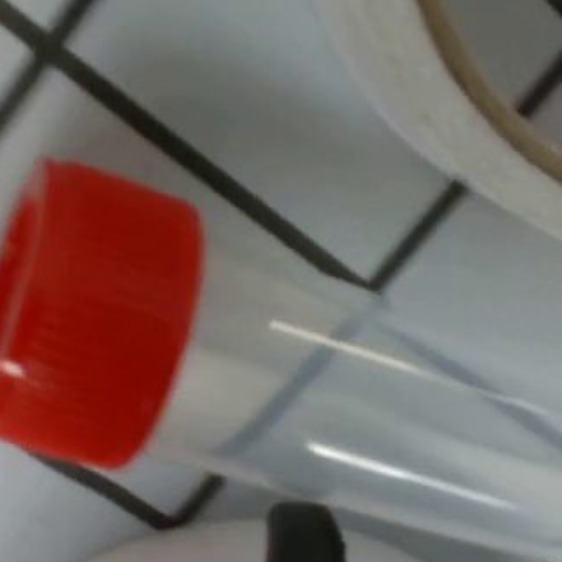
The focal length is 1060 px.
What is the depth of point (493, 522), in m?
0.142
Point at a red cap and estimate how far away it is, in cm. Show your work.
Pixel: (82, 314)
Opposite edges: (42, 453), (130, 181)
Span in pixels = sqrt((130 - 42)^2 + (453 - 181)^2) = 286 px
True span: about 2.7 cm
Depth = focal length * true span / span in pixels = 1060 * 2.7 / 286 = 10.0 cm
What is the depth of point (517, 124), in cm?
10.5
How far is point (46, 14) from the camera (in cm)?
11.0
